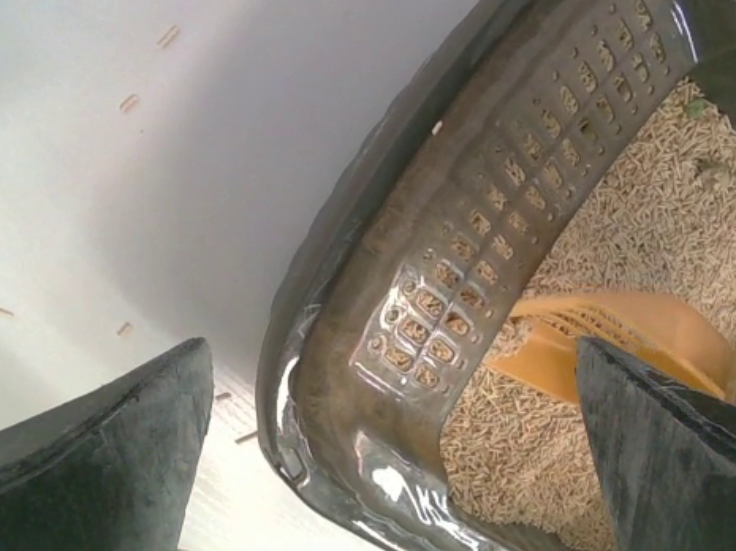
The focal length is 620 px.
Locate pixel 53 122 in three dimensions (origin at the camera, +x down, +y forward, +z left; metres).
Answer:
(-0.048, 0.197, 0.098)

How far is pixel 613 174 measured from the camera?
280 mm

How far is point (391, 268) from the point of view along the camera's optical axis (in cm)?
18.2

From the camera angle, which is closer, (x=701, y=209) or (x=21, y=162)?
(x=21, y=162)

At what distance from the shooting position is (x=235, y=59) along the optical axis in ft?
0.71

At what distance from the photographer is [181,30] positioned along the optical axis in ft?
0.68

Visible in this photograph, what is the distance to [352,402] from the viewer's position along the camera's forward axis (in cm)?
19.2

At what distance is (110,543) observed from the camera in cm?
10.1

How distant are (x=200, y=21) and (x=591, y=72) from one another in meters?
0.13

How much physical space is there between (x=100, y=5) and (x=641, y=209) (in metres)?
0.24

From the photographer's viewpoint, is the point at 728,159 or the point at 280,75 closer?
the point at 280,75

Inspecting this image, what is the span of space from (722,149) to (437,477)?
0.23m

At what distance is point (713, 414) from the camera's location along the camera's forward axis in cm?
9.2

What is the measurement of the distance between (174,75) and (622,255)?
8.54 inches

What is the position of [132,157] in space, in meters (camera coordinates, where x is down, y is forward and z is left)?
(-0.040, 0.210, 0.079)

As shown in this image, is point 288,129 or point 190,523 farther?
point 190,523

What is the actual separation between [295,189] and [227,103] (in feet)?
0.13

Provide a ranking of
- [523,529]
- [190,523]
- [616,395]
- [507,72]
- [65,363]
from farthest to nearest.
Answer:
[523,529] > [190,523] > [65,363] > [507,72] > [616,395]

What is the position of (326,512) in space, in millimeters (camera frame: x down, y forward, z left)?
(78, 203, 13)

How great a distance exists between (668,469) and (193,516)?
215mm

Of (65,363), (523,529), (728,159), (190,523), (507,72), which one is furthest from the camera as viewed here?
(523,529)

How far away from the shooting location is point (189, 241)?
0.23m

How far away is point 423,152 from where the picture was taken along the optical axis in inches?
7.11
